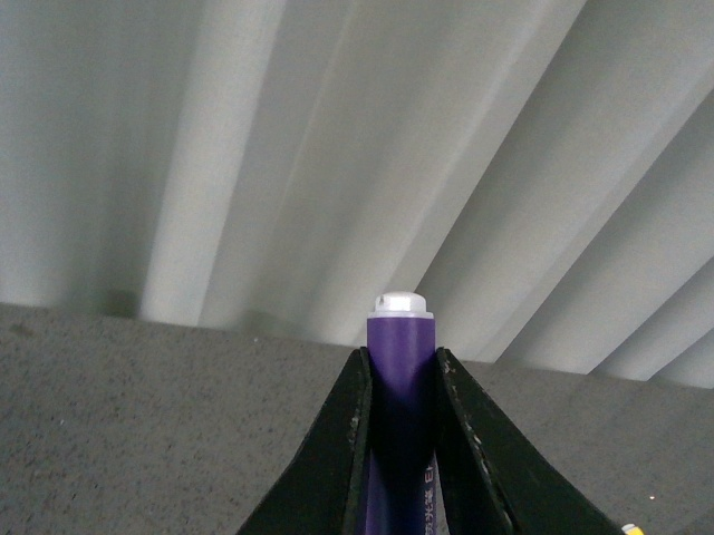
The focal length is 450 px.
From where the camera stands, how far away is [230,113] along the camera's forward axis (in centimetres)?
28.5

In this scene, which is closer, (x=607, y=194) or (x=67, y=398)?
(x=67, y=398)

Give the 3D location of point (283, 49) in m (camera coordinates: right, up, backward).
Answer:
(-0.045, 0.137, -0.269)

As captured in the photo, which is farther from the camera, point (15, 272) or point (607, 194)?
point (607, 194)

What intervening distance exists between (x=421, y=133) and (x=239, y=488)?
0.953 feet

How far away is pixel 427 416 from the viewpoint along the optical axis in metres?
0.09

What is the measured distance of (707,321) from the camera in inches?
23.09

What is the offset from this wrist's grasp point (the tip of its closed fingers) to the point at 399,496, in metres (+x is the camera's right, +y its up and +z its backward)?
(0.000, -0.022, 0.015)

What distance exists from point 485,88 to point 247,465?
315 millimetres

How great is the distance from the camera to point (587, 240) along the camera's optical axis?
432 millimetres

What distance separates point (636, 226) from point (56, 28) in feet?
1.73

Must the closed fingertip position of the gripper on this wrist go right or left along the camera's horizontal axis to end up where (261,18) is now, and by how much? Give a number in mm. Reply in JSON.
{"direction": "left", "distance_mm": 63}

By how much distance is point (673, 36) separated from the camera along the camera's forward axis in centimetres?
33.8

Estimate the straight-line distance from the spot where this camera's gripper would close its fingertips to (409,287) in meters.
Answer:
0.33

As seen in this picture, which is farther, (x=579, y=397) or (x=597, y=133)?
(x=579, y=397)

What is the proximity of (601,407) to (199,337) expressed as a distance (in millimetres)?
503

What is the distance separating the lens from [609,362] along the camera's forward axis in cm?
63.2

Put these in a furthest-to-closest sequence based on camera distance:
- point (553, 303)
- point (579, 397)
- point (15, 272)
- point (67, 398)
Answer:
point (579, 397) > point (553, 303) > point (15, 272) > point (67, 398)

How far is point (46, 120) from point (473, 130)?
0.29m

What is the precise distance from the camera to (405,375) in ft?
0.29

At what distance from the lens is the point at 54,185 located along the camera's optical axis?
12.01 inches

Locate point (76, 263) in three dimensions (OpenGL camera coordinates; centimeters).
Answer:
(-22.5, 0.8, -35.3)

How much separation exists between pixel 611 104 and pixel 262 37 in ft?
0.94

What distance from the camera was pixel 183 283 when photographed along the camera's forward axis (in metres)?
0.37

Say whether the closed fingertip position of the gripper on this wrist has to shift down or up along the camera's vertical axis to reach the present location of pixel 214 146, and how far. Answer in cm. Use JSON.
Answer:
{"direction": "up", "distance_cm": 10.7}

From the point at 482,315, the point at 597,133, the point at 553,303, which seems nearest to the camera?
the point at 597,133

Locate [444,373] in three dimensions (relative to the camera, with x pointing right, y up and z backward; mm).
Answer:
(17, -20, -87)
